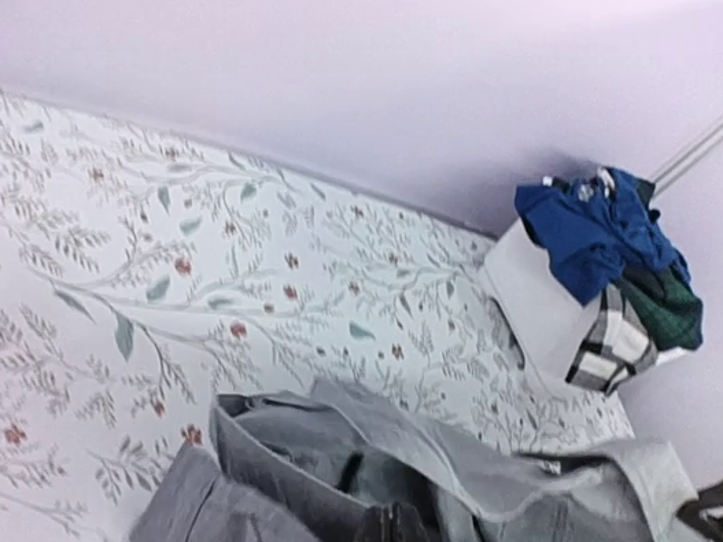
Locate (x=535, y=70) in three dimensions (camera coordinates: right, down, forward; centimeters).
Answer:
(21.8, -25.7, 53.1)

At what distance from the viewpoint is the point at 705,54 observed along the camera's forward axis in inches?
20.84

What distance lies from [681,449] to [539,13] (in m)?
0.730

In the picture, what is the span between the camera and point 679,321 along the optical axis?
17.94 inches

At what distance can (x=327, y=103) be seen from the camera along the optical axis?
51.7cm

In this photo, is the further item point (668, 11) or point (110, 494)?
point (668, 11)

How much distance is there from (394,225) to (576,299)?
251 millimetres

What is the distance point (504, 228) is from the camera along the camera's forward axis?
80.1cm

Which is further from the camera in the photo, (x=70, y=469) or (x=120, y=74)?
(x=120, y=74)

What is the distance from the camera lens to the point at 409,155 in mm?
610

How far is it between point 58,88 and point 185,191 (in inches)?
7.57

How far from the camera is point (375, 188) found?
0.649 metres

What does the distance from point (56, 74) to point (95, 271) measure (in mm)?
237

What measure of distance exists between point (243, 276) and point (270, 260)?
0.132 ft

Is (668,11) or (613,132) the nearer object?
(668,11)

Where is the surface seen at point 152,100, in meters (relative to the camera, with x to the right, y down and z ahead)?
(-0.228, -0.186, 0.455)

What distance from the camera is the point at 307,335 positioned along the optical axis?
1.396 feet

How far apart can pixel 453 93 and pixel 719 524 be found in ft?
1.730

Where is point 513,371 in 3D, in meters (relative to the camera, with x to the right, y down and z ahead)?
(0.197, 0.130, 0.574)

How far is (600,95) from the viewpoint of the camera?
579 mm

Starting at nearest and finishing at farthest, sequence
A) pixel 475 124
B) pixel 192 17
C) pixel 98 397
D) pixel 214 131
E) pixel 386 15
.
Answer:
pixel 98 397
pixel 192 17
pixel 386 15
pixel 214 131
pixel 475 124

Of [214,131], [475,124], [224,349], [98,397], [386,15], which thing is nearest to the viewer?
[98,397]

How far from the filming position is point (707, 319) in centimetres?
65.9
